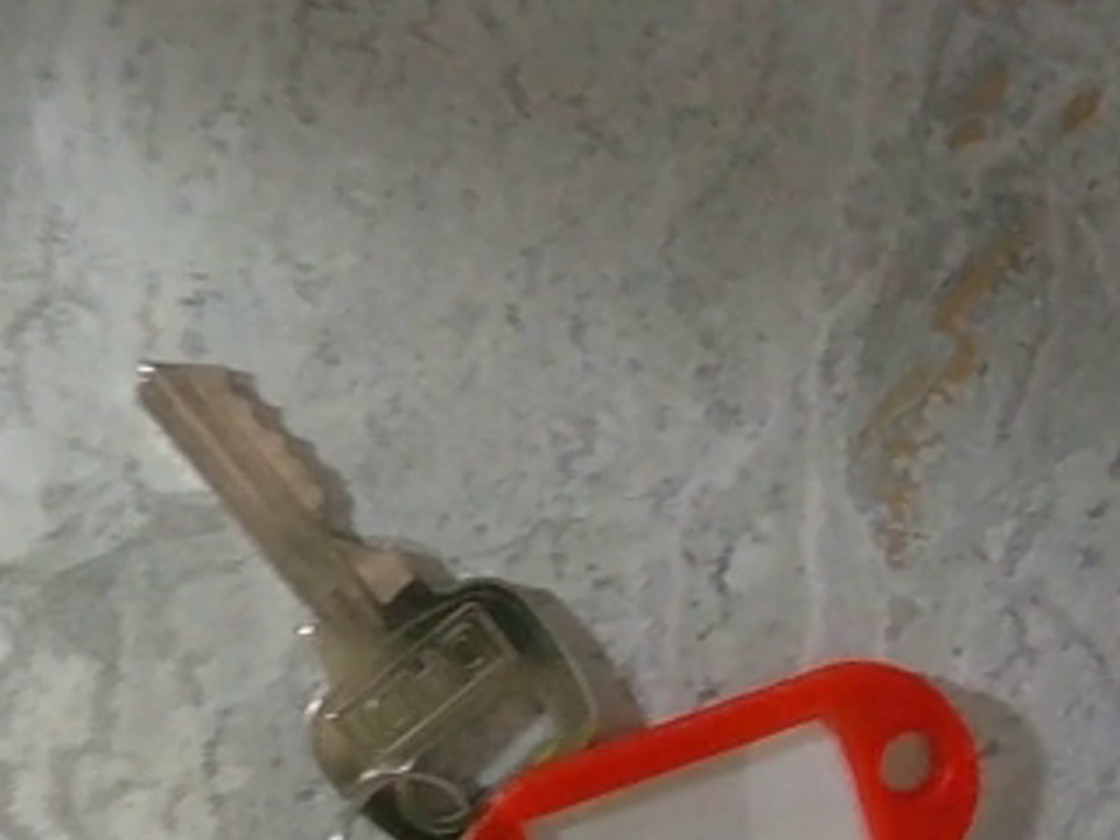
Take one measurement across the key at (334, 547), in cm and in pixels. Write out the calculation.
True span ~ 4.8 cm
Edges: (195, 365), (507, 774)
Span in pixels = sqrt((507 - 195)**2 + (774 - 365)**2) = 514 px
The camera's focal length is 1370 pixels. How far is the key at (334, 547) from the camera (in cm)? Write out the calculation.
Depth = focal length * true span / span in pixels = 1370 * 4.8 / 514 = 12.8 cm
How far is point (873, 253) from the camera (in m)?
0.126
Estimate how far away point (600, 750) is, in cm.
12.5
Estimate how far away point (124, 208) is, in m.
0.128
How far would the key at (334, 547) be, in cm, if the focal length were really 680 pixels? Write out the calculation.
Depth = focal length * true span / span in pixels = 680 * 4.8 / 514 = 6.4 cm
